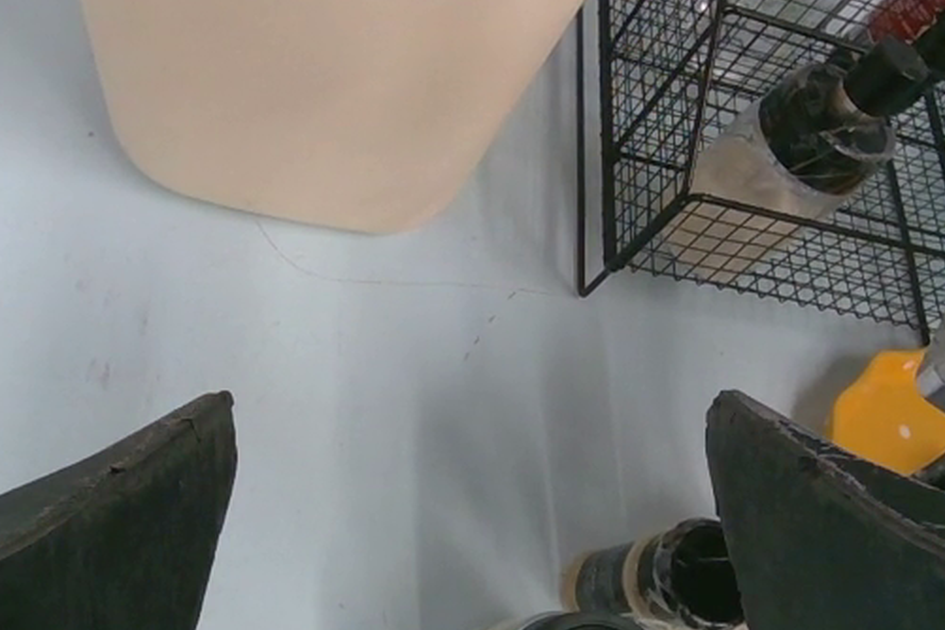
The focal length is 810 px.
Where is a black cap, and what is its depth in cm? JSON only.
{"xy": [885, 82], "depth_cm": 33.4}
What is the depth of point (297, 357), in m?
0.392
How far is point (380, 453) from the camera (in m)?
0.385
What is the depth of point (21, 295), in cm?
36.5
